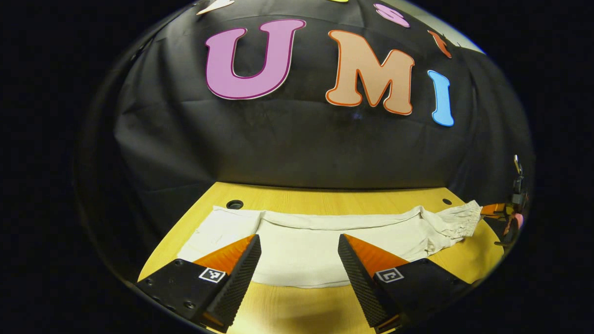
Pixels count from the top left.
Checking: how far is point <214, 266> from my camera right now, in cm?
7.6 cm
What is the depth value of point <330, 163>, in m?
0.281 m
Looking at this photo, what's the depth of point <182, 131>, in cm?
24.2 cm
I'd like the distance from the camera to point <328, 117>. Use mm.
231 mm
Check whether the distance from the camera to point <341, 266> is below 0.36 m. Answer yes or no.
yes
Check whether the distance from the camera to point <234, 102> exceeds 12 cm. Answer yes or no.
yes
